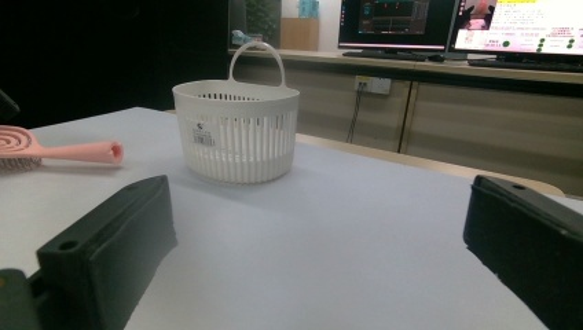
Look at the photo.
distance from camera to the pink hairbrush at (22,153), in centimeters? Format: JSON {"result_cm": 36}
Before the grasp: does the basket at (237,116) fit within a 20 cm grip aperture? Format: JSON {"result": true}
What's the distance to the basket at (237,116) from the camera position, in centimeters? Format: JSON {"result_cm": 32}
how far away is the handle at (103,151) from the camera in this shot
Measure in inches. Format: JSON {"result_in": 14}
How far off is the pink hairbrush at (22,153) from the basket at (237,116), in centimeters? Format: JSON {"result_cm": 27}
